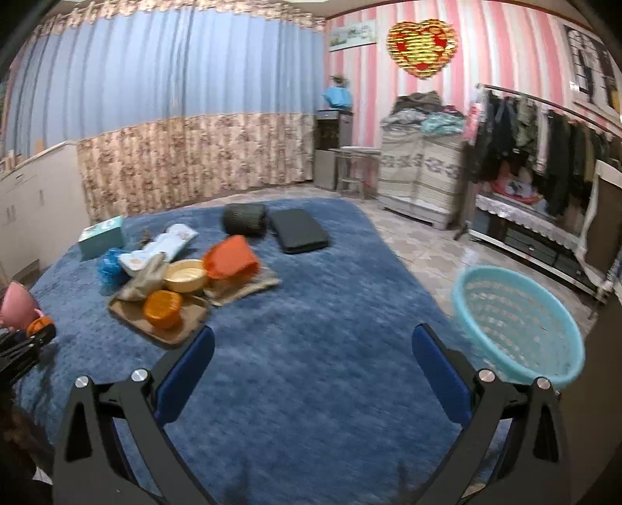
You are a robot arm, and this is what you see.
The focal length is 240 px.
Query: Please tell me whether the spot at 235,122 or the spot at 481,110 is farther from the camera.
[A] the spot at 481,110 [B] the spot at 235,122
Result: B
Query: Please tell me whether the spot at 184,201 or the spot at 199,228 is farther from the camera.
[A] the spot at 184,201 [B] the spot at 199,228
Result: A
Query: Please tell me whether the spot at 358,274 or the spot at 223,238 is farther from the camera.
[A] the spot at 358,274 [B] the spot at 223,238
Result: B
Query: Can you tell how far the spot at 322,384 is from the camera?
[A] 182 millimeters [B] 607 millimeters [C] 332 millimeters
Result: A
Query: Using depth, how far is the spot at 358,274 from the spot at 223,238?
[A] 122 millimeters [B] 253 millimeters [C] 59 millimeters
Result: B
